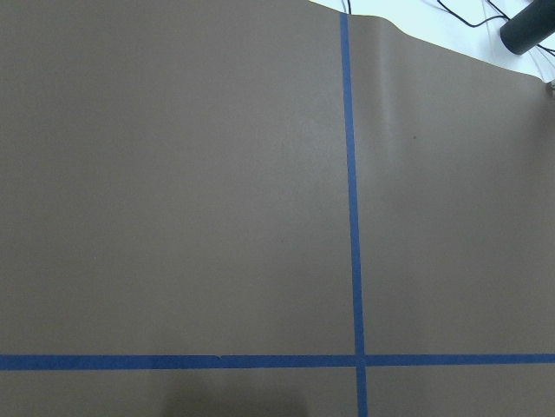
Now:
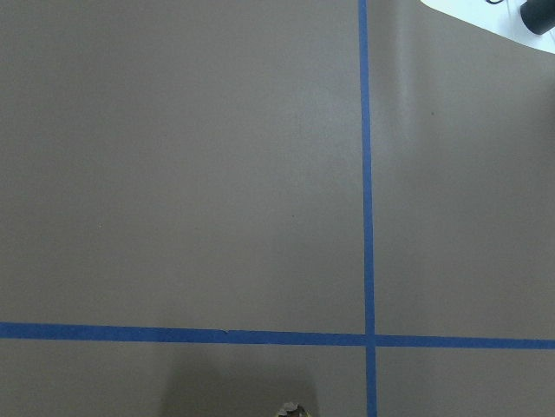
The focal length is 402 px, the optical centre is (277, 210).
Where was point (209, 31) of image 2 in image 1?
[198, 67]
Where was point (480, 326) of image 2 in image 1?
[469, 342]
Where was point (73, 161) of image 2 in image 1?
[69, 196]
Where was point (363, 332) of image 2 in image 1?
[354, 352]
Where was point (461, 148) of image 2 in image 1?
[444, 169]
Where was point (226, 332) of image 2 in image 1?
[219, 357]
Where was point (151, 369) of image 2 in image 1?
[146, 397]
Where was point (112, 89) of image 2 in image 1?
[106, 126]
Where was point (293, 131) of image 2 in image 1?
[280, 159]
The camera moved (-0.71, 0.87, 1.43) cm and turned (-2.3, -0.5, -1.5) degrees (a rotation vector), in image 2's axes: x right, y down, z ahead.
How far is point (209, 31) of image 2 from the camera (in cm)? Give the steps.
Same point in image 1: (198, 67)
Lens distortion: small
With the camera's turn undone = (198, 67) rotated by (2.3, 0.5, 1.5) degrees = (204, 47)
Disparity in y = 47 - 31 = 16 px
Pixels from centre = 47 - 210 = -163 px
Depth = (focal length × move down - pixels from centre × move ahead) / disparity = (402 × 0.87 - (-163) × 1.43) / 16 = (349.74 - (-233.09)) / 16 = 582.83 / 16 = 36.4 cm
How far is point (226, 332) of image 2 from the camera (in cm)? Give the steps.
Same point in image 1: (219, 357)
Lens distortion: small
With the camera's turn undone = (219, 357) rotated by (2.3, 0.5, 1.5) degrees = (220, 337)
Disparity in x = 220 - 226 = -6 px, too small to triangulate
Depth by eye ≈ 31.4 cm
